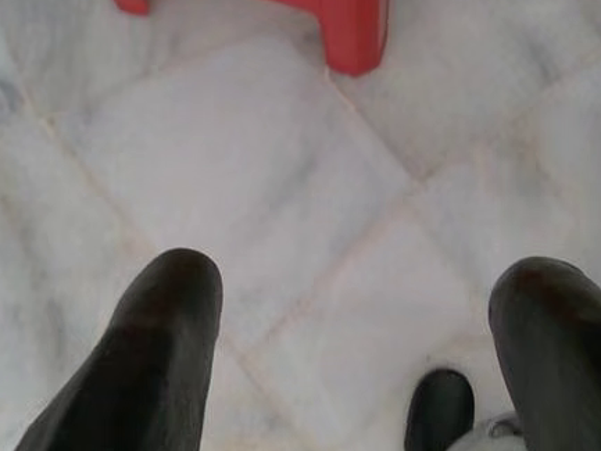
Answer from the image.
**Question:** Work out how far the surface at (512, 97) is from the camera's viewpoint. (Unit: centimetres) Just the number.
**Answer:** 66.5

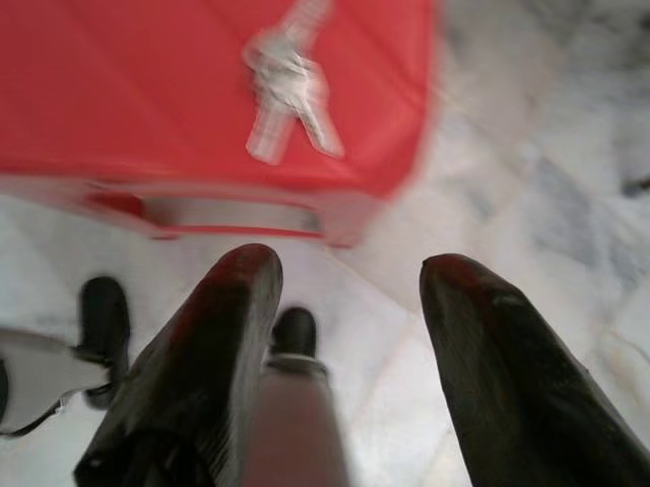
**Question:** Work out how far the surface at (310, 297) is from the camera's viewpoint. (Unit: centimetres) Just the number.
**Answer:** 63.5

